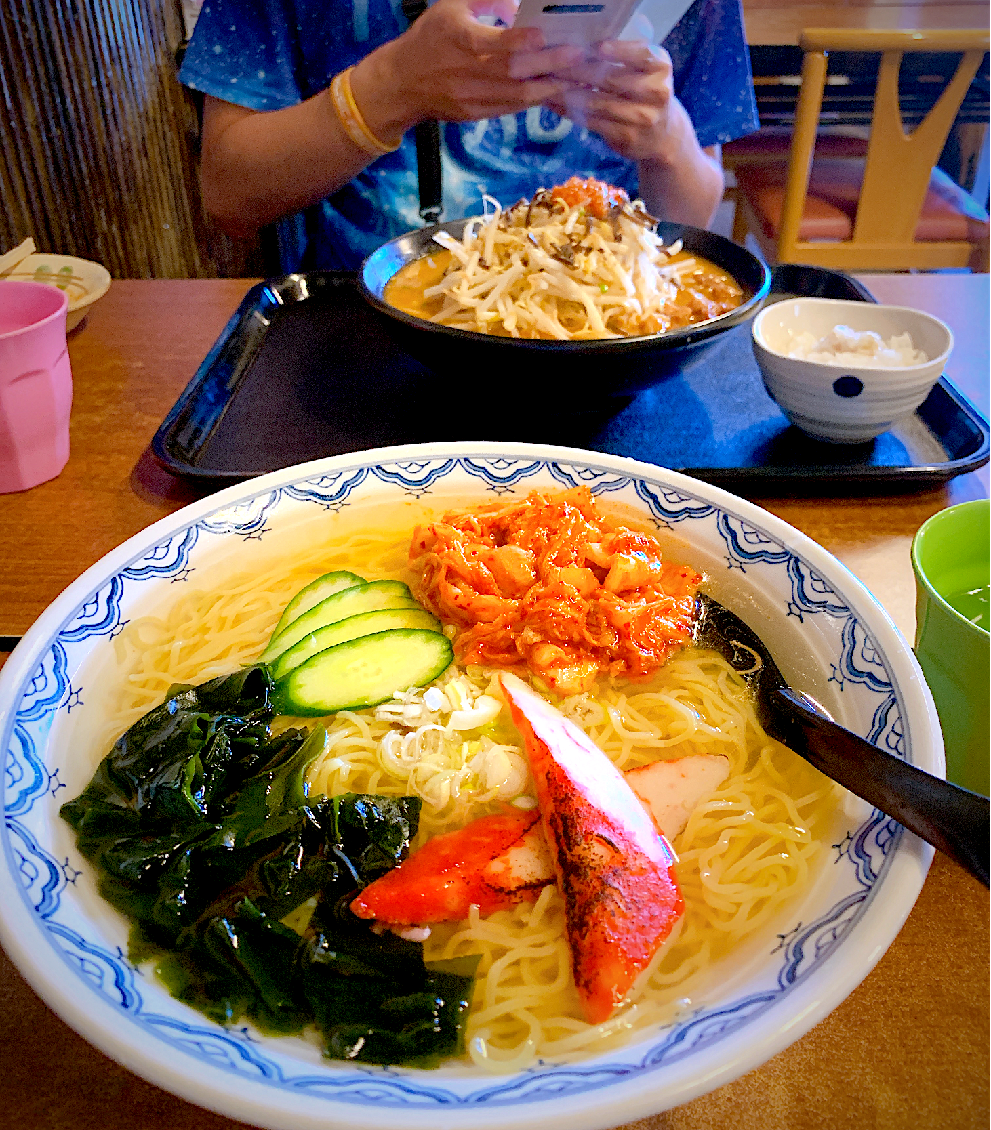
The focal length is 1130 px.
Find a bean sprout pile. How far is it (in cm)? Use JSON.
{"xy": [573, 272], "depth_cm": 55.9}
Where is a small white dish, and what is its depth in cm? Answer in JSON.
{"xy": [845, 384], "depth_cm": 50.9}
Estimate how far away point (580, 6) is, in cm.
57.8
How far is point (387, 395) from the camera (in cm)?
58.6
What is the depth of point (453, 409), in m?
0.573
